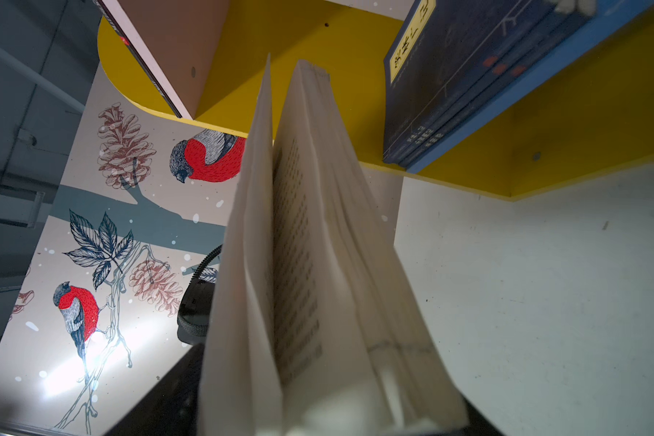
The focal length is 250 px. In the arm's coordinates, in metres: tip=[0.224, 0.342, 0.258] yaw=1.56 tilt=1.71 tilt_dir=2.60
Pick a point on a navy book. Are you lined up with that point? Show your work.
Navy book: pixel (575, 20)
Going straight down, the gripper lands: right of the image
Gap right in the image ≈ 0.164 m (measured in the arm's xy plane; from this camera angle, the point appears left of the landing spot)
Gap up in the image ≈ 0.008 m
Image right, in the arm's axes = (cos(yaw), sin(yaw)) = (cos(1.56), sin(1.56)) = (0.011, 1.000)
Image up, in the arm's axes = (-sin(yaw), cos(yaw)) = (-1.000, 0.011)
Move = gap right × image right + gap up × image up = 0.164 × (0.011, 1.000) + 0.008 × (-1.000, 0.011) = (-0.006, 0.164) m
Goal = tip + move = (0.224, 0.342) + (-0.006, 0.164) = (0.218, 0.506) m
Distance to move = √((-0.006)² + 0.164²) = 0.164 m
Lined up (within 0.02 m)? 0.164 ≥ 0.02, so no
